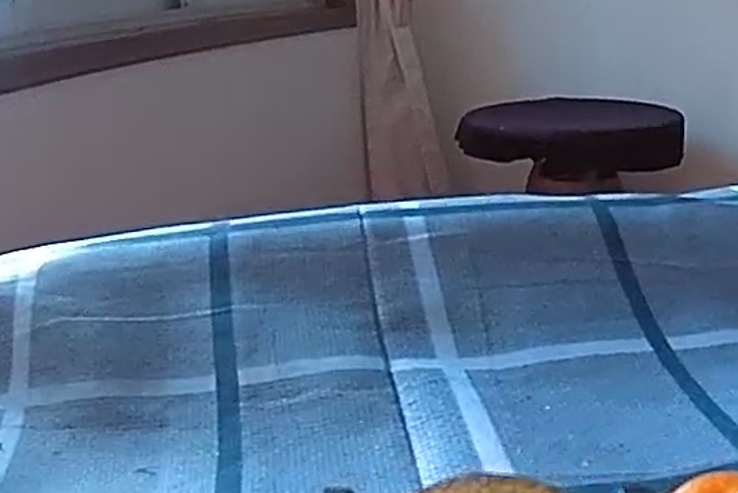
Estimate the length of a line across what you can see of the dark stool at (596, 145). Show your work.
True span ≈ 57.9 cm
Edges: (458, 145), (683, 145)
Span in the image = 683 − 458 = 225 px
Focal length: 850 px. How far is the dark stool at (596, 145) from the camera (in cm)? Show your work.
Depth = focal length × true span ÷ span in the image = 850 × 57.9 ÷ 225 = 218.7 cm
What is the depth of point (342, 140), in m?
2.386
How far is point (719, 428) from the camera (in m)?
0.348
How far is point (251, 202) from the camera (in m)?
1.967
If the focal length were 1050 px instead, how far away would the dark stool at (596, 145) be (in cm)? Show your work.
Depth = focal length × true span ÷ span in the image = 1050 × 57.9 ÷ 225 = 270.2 cm
